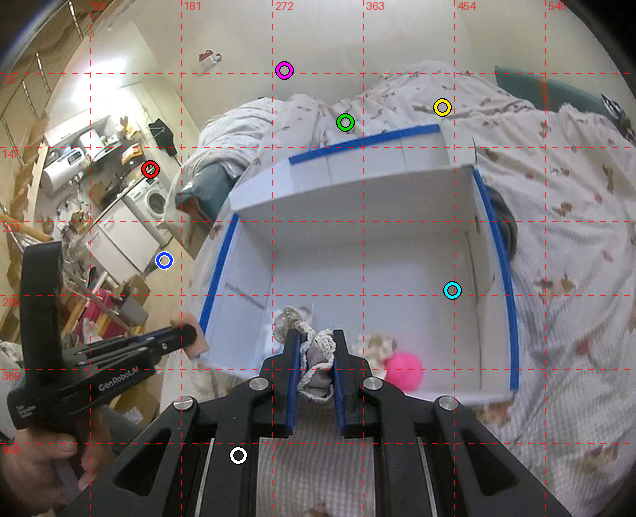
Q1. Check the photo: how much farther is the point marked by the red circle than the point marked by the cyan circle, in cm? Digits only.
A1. 211.6

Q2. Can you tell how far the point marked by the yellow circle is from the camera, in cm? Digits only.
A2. 78.3

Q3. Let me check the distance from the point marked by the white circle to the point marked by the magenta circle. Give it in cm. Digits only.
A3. 179.7

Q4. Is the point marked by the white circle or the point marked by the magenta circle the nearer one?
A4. point marked by the white circle

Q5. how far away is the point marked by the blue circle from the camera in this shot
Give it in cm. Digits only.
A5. 227.7

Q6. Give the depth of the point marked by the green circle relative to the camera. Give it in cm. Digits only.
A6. 97.0

